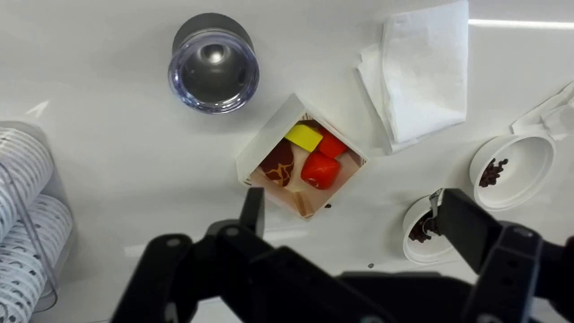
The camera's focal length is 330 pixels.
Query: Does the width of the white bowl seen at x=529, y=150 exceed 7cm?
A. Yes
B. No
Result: A
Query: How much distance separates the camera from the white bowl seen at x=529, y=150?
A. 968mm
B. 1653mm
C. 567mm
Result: C
